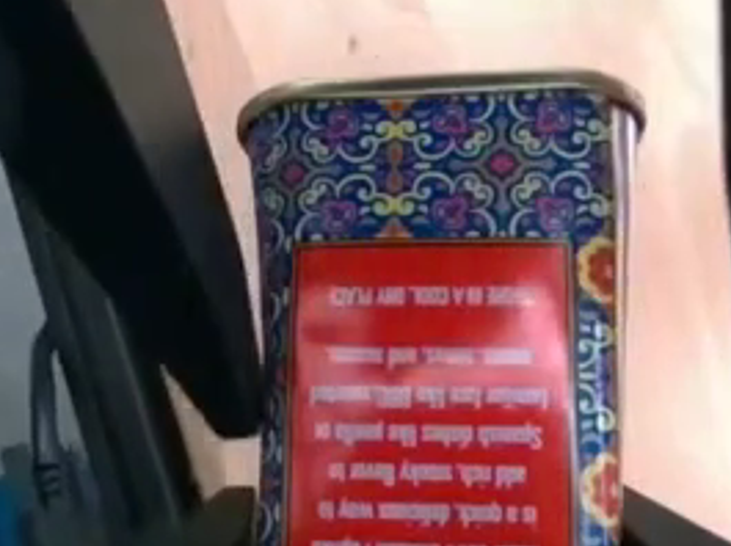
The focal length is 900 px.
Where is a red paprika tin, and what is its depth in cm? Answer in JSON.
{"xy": [442, 183], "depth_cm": 9.8}
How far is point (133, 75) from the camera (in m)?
0.076
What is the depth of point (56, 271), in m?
0.241
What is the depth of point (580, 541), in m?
0.090
